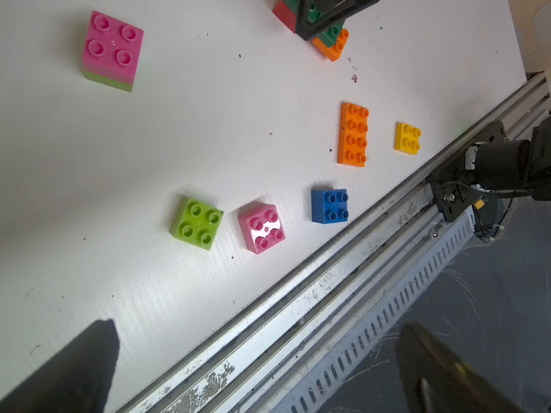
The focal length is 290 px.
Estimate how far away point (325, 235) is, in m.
0.305
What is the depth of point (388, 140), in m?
0.351
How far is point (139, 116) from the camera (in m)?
0.227
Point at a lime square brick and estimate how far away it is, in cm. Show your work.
Position in the image: (199, 217)
Opposite edges: (177, 215), (217, 230)
Apparent span = √((217 - 177)² + (230 - 215)²) = 43 px
Real span ≈ 3.4 cm
Distance from the camera = focal length × real span / apparent span = 290 × 3.4 / 43 = 22.9 cm
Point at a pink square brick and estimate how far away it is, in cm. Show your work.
Position in the image: (113, 38)
Opposite edges: (105, 76), (119, 20)
Apparent span = √((119 - 105)² + (76 - 20)²) = 58 px
Real span ≈ 3.6 cm
Distance from the camera = focal length × real span / apparent span = 290 × 3.6 / 58 = 18.0 cm
